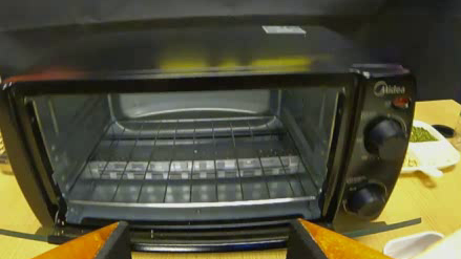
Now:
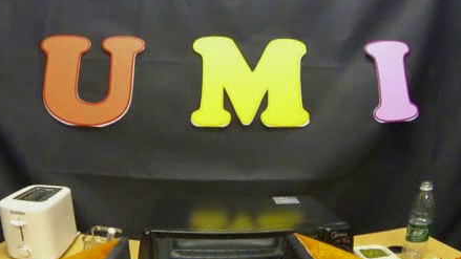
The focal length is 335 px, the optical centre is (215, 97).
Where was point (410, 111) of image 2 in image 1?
out of view
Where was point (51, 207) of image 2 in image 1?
out of view
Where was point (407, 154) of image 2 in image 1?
[444, 2]
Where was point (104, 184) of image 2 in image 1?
[44, 39]
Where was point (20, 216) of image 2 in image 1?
out of view
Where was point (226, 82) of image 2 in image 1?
out of view
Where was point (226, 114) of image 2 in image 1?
out of view
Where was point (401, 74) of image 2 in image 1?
out of view
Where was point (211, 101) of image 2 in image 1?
out of view
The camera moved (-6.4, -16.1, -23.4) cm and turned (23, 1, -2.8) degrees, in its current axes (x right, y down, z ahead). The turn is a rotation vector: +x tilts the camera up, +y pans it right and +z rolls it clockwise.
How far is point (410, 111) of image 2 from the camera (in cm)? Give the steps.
In image 1: out of view, so can't triangulate
Estimated depth ≈ 93.3 cm
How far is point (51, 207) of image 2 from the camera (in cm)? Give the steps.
In image 1: out of view, so can't triangulate
Estimated depth ≈ 60.8 cm
